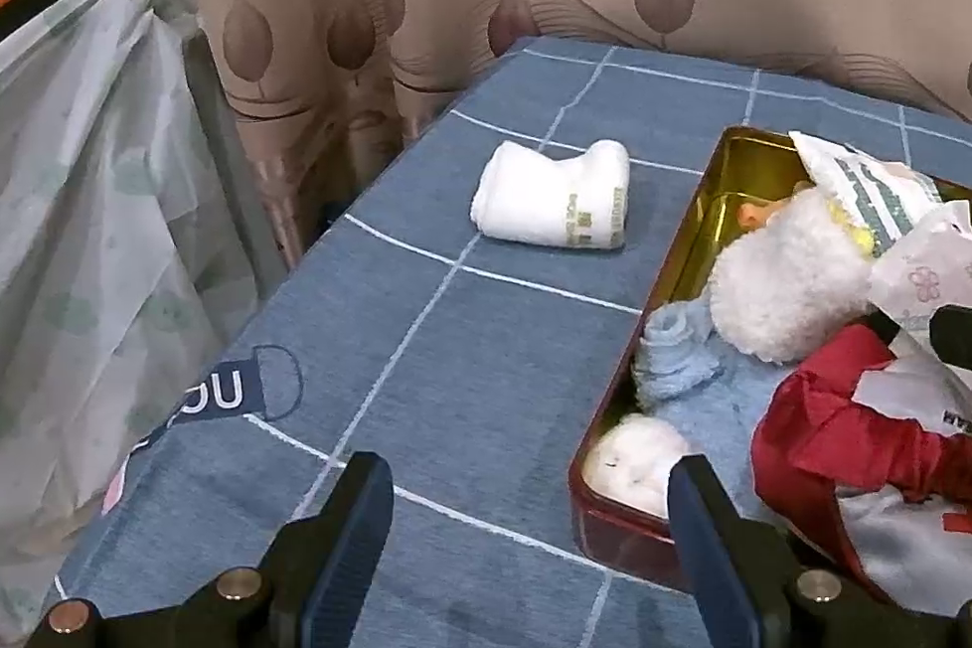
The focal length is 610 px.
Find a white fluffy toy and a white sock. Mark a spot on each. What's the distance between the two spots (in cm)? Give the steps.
White fluffy toy: pixel (789, 284), depth: about 19.6 cm
White sock: pixel (536, 200), depth: about 31.8 cm
Gap across the image: about 9.8 cm
Depth gap = 31.8 - 19.6 = 12.2 cm
Total distance = sqrt(gap across the image^2 + depth gap^2) = sqrt(9.8^2 + 12.2^2) = 15.6 cm
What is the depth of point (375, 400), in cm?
26.5
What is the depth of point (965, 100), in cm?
39.2
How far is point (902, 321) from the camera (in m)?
0.18
